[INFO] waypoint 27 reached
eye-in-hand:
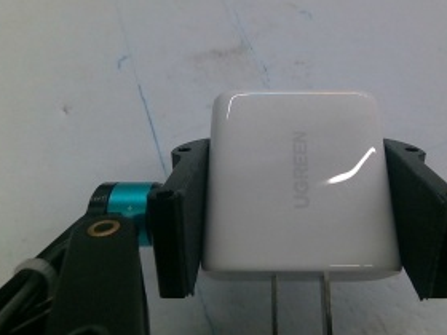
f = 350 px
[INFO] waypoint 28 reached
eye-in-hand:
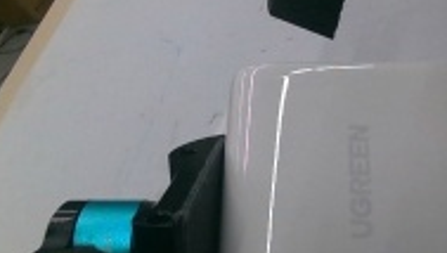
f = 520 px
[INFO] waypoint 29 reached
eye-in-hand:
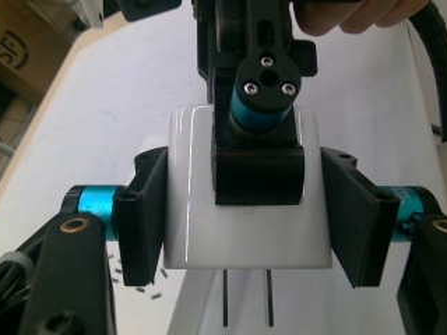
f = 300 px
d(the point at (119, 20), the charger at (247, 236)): 57 centimetres
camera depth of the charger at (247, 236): 8 centimetres
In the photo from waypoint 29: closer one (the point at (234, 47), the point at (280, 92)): the point at (280, 92)
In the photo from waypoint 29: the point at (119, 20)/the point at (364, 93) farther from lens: the point at (119, 20)
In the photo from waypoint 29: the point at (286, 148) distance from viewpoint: 9 centimetres
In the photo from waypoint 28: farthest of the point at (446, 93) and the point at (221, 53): the point at (221, 53)
